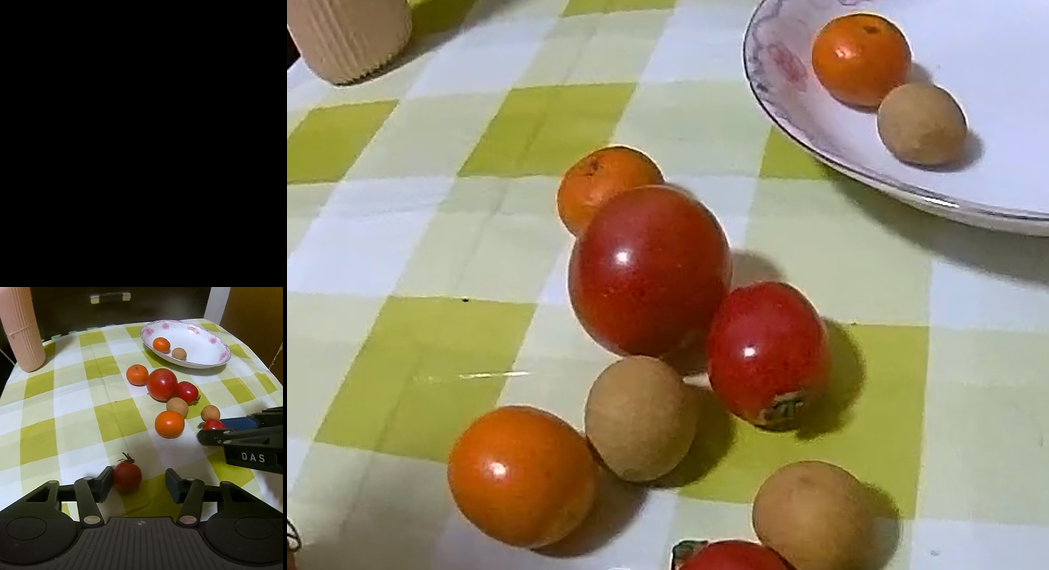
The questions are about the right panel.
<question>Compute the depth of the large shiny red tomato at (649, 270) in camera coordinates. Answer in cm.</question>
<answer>The large shiny red tomato at (649, 270) sits about 18.8 cm away.</answer>
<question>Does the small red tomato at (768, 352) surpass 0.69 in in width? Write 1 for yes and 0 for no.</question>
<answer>1</answer>
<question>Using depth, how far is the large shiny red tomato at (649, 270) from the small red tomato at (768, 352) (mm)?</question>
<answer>About 35 mm, straight-line.</answer>
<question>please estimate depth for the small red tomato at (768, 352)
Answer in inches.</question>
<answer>Roughly 7.1 in from the viewpoint.</answer>
